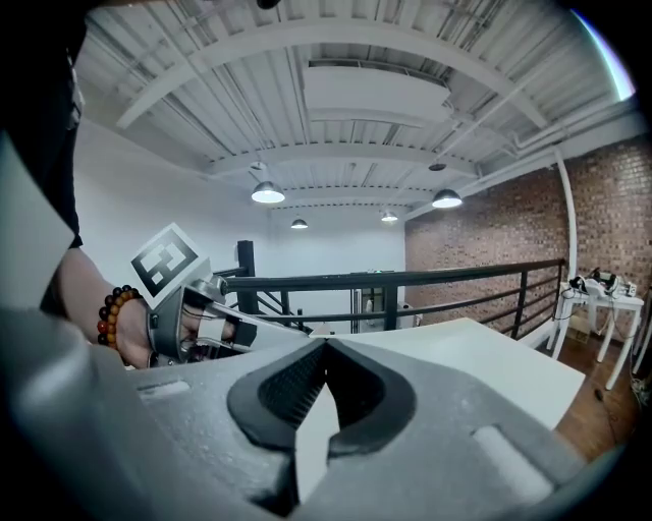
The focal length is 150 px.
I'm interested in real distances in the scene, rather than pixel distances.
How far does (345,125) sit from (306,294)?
5.413 metres

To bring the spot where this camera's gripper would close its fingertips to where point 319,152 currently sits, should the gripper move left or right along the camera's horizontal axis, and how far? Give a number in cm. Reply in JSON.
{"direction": "left", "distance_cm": 14.9}

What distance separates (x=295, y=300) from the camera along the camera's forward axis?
19.590ft

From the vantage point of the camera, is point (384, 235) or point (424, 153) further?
point (384, 235)

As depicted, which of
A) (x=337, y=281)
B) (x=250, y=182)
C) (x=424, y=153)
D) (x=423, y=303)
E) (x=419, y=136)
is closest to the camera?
(x=337, y=281)

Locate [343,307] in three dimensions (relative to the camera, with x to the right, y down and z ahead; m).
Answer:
(0.620, 1.774, 6.075)

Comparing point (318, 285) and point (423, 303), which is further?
point (423, 303)

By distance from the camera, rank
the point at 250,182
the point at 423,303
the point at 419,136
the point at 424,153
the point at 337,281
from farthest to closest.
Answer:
the point at 423,303 > the point at 250,182 > the point at 424,153 > the point at 419,136 > the point at 337,281

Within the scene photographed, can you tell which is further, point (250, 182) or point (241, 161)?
point (250, 182)

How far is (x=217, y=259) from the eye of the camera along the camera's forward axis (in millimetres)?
3017

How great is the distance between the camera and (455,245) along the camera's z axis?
11.329ft

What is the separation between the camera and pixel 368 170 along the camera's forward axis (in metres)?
3.273

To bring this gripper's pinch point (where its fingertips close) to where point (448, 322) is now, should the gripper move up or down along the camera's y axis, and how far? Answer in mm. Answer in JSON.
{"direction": "down", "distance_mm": 228}

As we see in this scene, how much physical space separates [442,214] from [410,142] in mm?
2735

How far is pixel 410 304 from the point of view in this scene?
589.2 centimetres

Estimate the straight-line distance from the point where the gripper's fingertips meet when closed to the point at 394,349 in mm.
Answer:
515

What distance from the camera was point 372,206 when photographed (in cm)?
590.5

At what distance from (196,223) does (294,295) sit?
14.195 ft

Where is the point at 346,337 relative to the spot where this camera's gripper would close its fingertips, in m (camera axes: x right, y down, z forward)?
(0.082, 0.247, 0.485)

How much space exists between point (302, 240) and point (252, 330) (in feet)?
19.932

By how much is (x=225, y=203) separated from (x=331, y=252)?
4028 mm

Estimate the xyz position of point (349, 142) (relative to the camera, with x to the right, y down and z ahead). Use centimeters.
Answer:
(37.4, -212.0, 226.2)

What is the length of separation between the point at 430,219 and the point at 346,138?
3954 millimetres

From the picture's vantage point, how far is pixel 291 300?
234.81 inches

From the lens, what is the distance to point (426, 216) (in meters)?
4.728

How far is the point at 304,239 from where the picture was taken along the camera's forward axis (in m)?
6.030

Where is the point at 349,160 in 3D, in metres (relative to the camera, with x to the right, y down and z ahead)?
(0.374, -1.817, 2.371)
